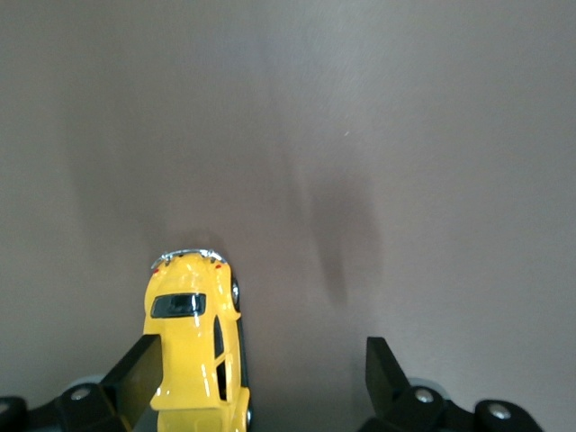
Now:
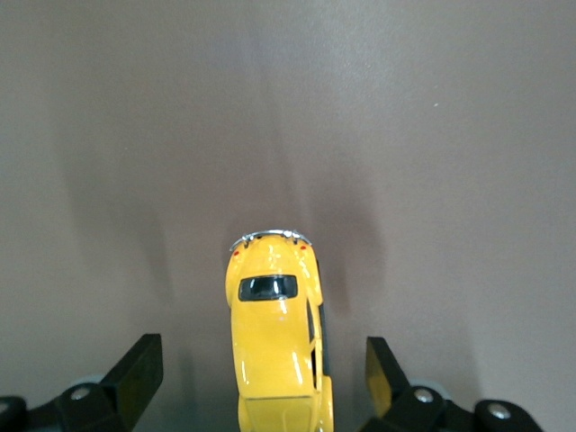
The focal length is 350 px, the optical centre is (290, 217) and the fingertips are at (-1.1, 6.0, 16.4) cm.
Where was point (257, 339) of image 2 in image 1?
[166, 356]
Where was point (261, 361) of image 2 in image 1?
[169, 377]
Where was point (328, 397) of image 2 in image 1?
[243, 407]
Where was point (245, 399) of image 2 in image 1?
[159, 410]
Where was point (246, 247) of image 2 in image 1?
[166, 265]
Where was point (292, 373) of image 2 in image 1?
[200, 386]
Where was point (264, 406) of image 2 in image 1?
[177, 417]
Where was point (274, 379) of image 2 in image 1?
[184, 392]
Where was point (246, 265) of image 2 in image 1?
[162, 283]
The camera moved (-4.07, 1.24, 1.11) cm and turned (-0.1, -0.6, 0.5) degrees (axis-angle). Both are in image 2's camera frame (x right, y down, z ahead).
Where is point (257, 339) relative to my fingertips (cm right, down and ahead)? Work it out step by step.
Same point in image 1: (166, 356)
Lens distortion: small
Without the rotation = (166, 356) rotated by (0.1, 0.6, -0.5) degrees = (171, 356)
Shift in x = 171 - 257 = -86 px
Pixels from centre = 171 - 290 = -119 px
Depth = (focal length * move right - pixels from centre * move ahead) / shift = (350 * (-4.07) - (-119) * 1.11) / (-86) = (-1424.5 - (-132.09)) / (-86) = -1292.41 / (-86) = 15.0 cm
Right of the camera = (x - centre x) * depth / focal length = (257 - 290) * 15.0 / 350 = -1.4 cm
Down from the camera = (y - centre y) * depth / focal length = (339 - 217) * 15.0 / 350 = 5.2 cm
From the fingertips = (right, down, depth) - fingertips = (-1.4, 5.2, 15.0) - (-1.1, 6.0, 16.4) = (-0.3, -0.8, -1.4) cm
Is that point where the fingertips would close? yes
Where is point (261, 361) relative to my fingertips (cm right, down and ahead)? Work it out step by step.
Same point in image 1: (169, 377)
Lens distortion: small
Without the rotation = (169, 377) rotated by (0.1, 0.6, -0.5) degrees = (175, 377)
Shift in x = 175 - 261 = -86 px
Pixels from centre = 175 - 290 = -115 px
Depth = (focal length * move right - pixels from centre * move ahead) / shift = (350 * (-4.07) - (-115) * 1.11) / (-86) = (-1424.5 - (-127.65)) / (-86) = -1296.85 / (-86) = 15.1 cm
Right of the camera = (x - centre x) * depth / focal length = (261 - 290) * 15.1 / 350 = -1.3 cm
Down from the camera = (y - centre y) * depth / focal length = (361 - 217) * 15.1 / 350 = 6.2 cm
From the fingertips = (right, down, depth) - fingertips = (-1.3, 6.2, 15.1) - (-1.1, 6.0, 16.4) = (-0.2, 0.2, -1.3) cm
Is that point where the fingertips would close? yes
